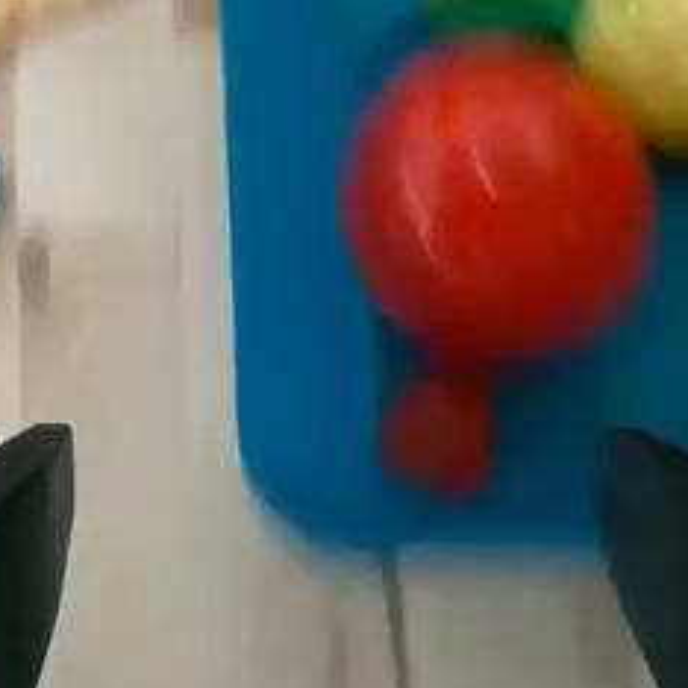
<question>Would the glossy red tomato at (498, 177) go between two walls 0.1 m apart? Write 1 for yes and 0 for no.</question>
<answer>1</answer>
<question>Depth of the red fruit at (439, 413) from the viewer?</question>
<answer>approximately 18.3 cm</answer>
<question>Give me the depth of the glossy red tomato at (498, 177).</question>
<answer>approximately 16.0 cm</answer>
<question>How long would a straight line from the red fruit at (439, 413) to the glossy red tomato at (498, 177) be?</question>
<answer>approximately 4.8 cm</answer>
